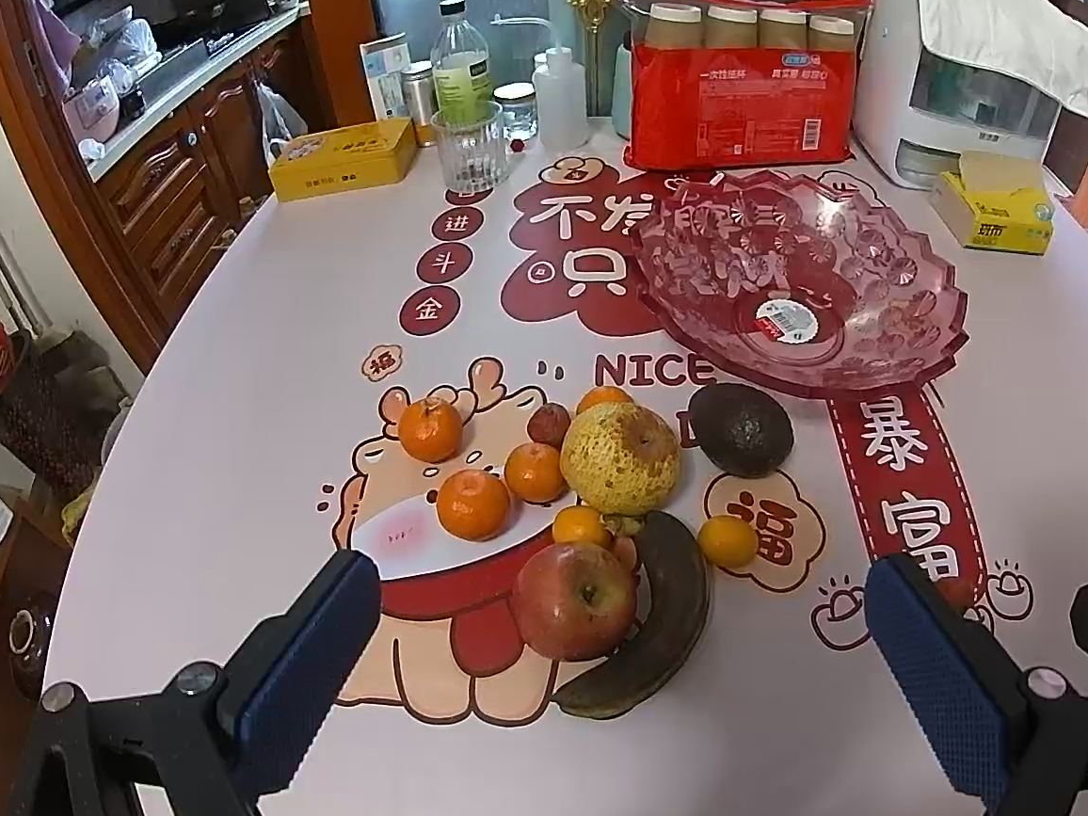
Of the dark avocado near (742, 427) or the red apple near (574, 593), which would a left-moving sweep hit last?
Answer: The red apple
If the red apple were turned to face the dark avocado, would it be facing to the left or right in the photo?
Answer: Right
